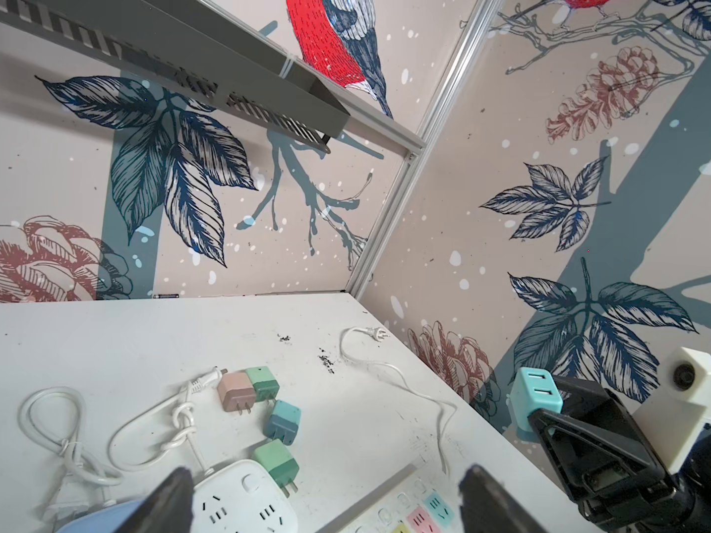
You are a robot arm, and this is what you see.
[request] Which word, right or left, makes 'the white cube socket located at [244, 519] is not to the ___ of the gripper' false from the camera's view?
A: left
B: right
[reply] A: left
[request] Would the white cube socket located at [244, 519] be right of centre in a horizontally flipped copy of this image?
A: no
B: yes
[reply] B: yes
